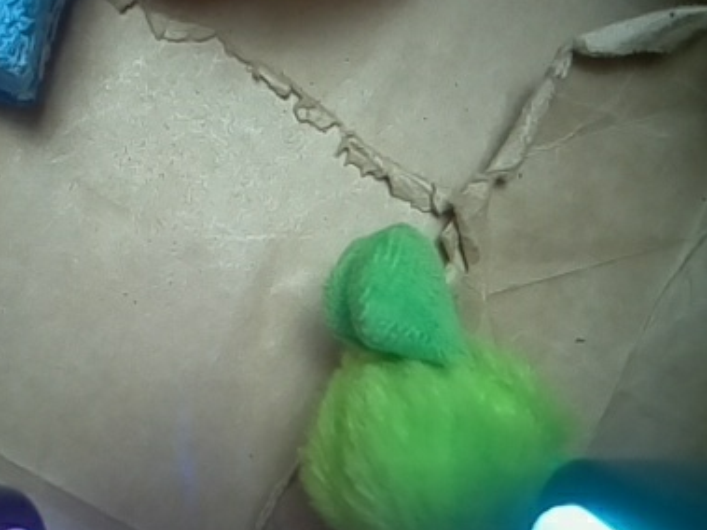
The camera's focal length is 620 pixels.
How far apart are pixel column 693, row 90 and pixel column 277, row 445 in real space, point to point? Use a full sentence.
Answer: The distance of pixel column 693, row 90 from pixel column 277, row 445 is about 11.6 centimetres.
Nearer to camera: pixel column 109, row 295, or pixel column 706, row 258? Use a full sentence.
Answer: Looking at pixel column 109, row 295 and pixel column 706, row 258, what sits nearer the lens is pixel column 109, row 295.
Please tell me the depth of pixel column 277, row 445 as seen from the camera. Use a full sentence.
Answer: Along the camera's viewing axis, pixel column 277, row 445 is 12.0 centimetres out.
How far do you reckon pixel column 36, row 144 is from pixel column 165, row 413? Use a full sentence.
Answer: From pixel column 36, row 144 to pixel column 165, row 413 it is 5.8 centimetres.
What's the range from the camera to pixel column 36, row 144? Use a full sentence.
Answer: Pixel column 36, row 144 lies at roughly 11.2 centimetres from the camera.
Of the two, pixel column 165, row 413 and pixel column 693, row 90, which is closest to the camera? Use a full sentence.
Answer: Measured from the camera, the closer of pixel column 165, row 413 and pixel column 693, row 90 is pixel column 165, row 413.
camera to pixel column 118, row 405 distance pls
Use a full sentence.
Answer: The z-distance from the camera to pixel column 118, row 405 is 11.3 centimetres.
